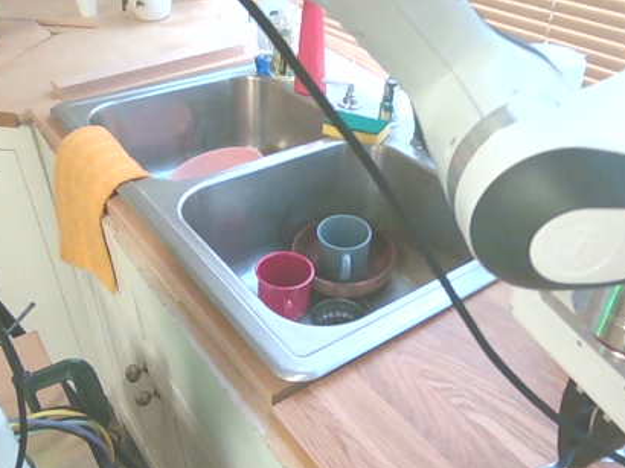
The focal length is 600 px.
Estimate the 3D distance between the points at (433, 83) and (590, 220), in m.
0.139
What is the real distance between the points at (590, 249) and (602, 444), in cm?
22.6
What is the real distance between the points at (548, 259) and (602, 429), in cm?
21.5
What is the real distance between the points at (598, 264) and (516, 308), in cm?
20.5
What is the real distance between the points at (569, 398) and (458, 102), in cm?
25.9
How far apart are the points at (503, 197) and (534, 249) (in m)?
0.030
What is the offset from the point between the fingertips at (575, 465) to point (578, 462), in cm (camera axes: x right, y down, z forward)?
-0.7, -1.1, -2.2
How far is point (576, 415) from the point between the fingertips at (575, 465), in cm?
6.3
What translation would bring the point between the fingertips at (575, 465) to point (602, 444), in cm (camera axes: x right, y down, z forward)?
-0.4, -3.6, -5.4
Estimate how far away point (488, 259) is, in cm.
30.5
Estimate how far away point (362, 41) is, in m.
0.349
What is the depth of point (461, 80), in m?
0.361
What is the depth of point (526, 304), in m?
0.475
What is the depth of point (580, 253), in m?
0.288
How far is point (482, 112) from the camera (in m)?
0.328
